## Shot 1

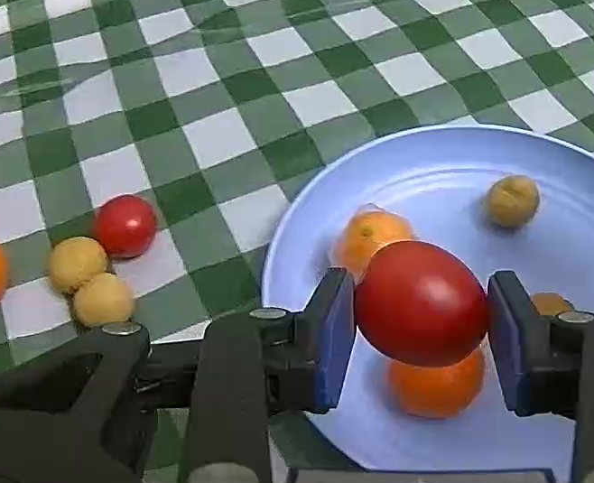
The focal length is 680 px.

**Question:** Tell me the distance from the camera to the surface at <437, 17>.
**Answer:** Maybe 43.2 centimetres.

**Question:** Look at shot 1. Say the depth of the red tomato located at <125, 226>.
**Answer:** Close to 31.5 centimetres.

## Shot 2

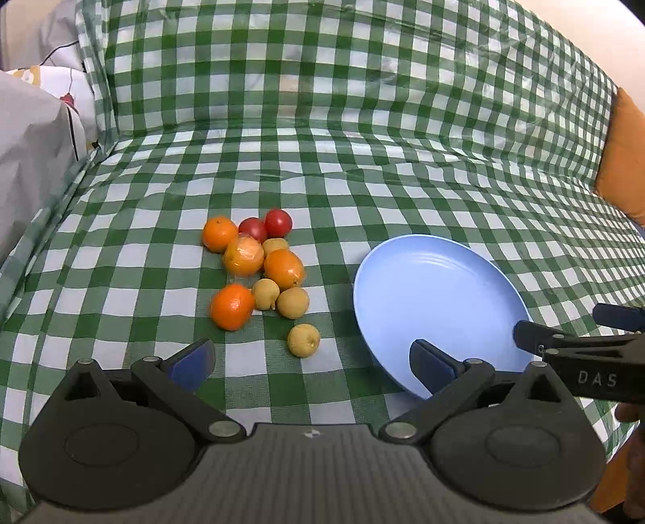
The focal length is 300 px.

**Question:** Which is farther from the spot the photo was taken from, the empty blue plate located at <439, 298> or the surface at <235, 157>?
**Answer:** It's the surface at <235, 157>.

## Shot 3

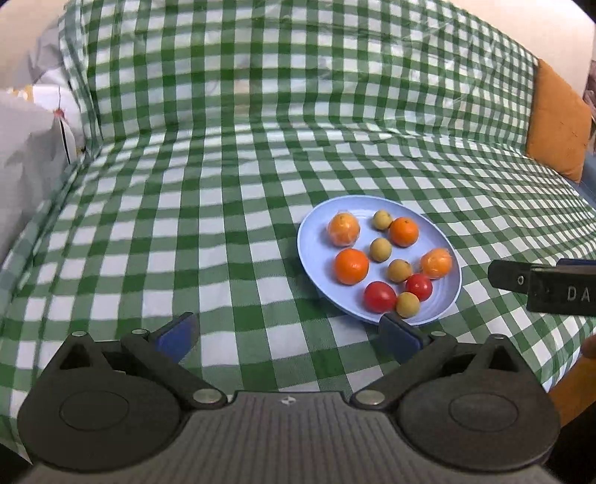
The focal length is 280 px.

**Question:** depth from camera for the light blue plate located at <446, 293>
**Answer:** Close to 27.6 centimetres.

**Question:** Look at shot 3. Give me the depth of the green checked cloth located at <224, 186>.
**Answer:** It's roughly 40.5 centimetres from the lens.

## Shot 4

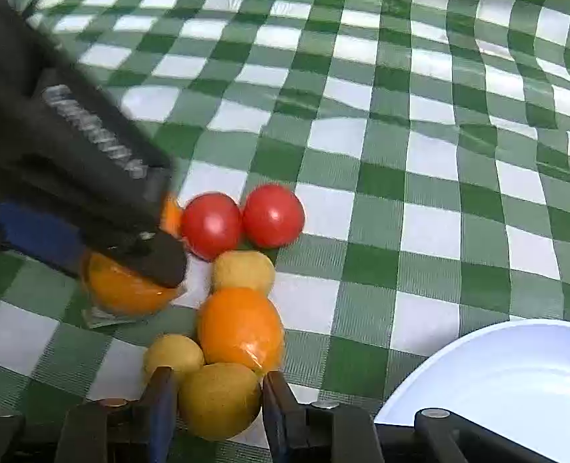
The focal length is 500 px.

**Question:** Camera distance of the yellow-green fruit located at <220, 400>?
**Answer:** 13.3 centimetres from the camera.

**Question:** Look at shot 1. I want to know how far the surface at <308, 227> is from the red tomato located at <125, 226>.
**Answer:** Around 8.7 centimetres.

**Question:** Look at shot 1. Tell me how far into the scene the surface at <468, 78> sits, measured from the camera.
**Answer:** Depth: 39.8 centimetres.

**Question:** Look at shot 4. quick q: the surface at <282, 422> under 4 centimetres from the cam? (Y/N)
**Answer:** N

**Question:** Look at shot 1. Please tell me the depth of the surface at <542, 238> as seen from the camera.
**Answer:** Close to 31.9 centimetres.

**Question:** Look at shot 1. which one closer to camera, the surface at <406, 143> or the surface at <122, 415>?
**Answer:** The closer one is the surface at <122, 415>.

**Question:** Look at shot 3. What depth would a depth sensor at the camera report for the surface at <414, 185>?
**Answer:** Roughly 45.4 centimetres from the viewpoint.

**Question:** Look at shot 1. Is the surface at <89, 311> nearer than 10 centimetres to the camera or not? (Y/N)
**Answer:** N

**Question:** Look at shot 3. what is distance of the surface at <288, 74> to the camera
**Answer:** The camera is 52.2 centimetres from the surface at <288, 74>.

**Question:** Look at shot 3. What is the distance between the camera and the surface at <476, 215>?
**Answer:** I'd estimate 41.9 centimetres.

